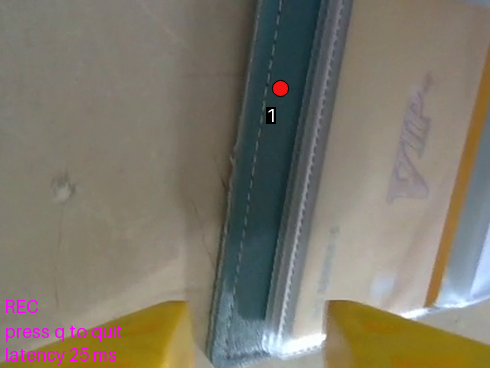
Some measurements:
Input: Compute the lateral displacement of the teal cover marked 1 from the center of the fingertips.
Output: Right by 0.5 cm
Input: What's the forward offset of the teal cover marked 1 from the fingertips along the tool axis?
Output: Approximately 3.1 cm
